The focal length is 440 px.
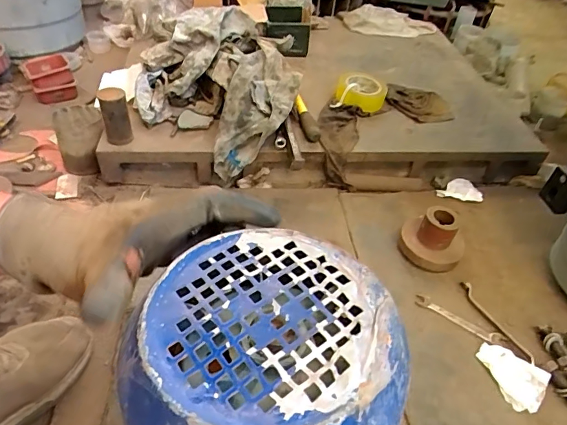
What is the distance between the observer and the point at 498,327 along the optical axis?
738mm

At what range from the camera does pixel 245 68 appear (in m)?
0.891

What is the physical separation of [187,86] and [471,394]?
0.790 metres

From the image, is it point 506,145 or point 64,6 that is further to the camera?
point 64,6

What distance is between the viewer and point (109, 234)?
30.4 centimetres

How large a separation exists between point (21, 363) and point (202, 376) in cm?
45.5

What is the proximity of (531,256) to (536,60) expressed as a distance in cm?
108.9

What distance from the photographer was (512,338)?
72.0 centimetres

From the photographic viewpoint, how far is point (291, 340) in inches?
8.88

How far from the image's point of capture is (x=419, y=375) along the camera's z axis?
2.190 ft

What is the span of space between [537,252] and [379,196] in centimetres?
33.1

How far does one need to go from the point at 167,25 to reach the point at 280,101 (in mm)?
354

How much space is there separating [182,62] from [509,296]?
0.828m

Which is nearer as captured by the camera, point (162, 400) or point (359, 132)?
point (162, 400)

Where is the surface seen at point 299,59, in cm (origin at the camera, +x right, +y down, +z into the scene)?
(4.3, -42.3, 120.2)

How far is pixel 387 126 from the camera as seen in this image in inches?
39.54

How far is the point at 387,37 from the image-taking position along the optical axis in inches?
53.27

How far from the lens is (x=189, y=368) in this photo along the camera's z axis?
0.710 ft

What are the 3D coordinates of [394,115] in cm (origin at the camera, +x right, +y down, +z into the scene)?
(26.4, -23.1, 104.3)

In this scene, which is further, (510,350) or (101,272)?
(510,350)

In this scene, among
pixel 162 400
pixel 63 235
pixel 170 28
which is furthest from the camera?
pixel 170 28

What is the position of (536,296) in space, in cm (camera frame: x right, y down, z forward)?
(46.2, 15.4, 79.7)

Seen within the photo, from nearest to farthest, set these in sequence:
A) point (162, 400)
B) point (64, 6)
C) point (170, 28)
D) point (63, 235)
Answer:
1. point (162, 400)
2. point (63, 235)
3. point (170, 28)
4. point (64, 6)
